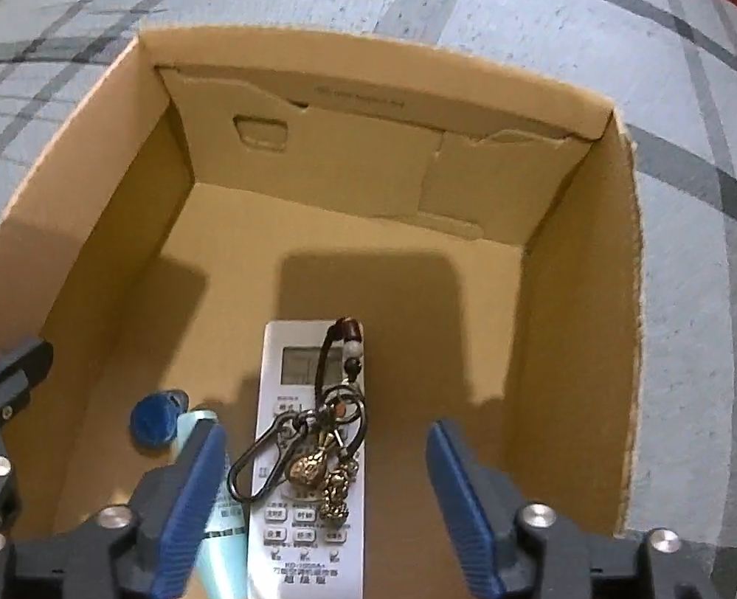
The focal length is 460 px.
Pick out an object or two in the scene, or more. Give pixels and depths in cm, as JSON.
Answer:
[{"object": "white remote", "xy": [307, 567], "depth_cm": 15.6}, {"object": "keychain", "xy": [318, 456], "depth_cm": 17.3}]

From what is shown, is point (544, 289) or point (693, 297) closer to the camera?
point (544, 289)

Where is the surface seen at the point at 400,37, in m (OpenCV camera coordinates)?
(0.031, -0.220, 0.337)

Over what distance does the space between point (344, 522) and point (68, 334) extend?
0.483 feet

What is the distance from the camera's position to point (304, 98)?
0.19 meters

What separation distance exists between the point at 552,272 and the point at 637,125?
0.709ft

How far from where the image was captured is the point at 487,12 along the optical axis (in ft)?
1.20

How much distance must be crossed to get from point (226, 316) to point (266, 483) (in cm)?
9.4

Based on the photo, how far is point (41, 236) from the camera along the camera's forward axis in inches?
5.55

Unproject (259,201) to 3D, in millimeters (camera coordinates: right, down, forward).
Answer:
(-64, -58, 258)

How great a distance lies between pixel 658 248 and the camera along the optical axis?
10.11 inches

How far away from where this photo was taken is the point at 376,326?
229 millimetres

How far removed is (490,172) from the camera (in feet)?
0.67

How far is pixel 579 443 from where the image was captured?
0.13 metres

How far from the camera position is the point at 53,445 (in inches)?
6.82

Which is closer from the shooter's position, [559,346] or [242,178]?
[559,346]

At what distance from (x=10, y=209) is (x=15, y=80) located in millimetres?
379

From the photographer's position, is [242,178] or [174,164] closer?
[174,164]
